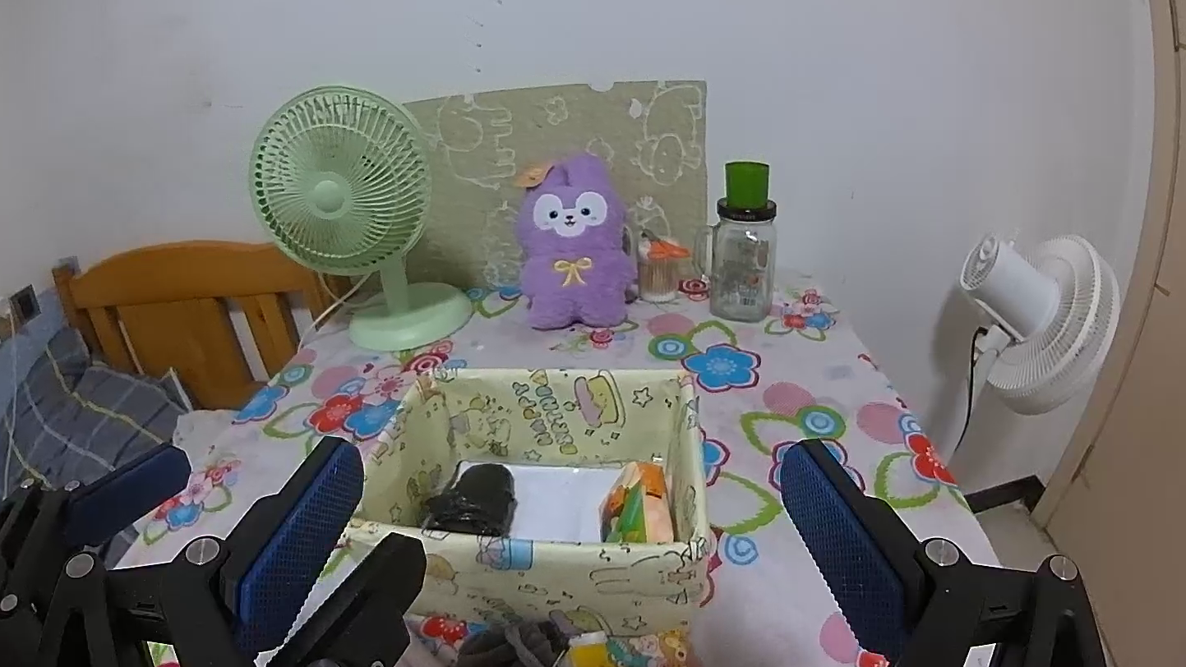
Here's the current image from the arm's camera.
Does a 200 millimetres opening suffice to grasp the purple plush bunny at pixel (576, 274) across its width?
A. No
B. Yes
B. Yes
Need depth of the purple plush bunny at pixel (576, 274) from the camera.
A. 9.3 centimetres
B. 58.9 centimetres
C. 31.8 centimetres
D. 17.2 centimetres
B. 58.9 centimetres
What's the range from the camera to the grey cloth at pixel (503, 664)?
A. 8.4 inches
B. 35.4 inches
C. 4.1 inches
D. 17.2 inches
A. 8.4 inches
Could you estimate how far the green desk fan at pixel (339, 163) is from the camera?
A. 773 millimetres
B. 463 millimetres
B. 463 millimetres
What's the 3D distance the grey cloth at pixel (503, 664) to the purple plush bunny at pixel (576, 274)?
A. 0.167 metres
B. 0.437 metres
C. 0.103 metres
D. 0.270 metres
B. 0.437 metres
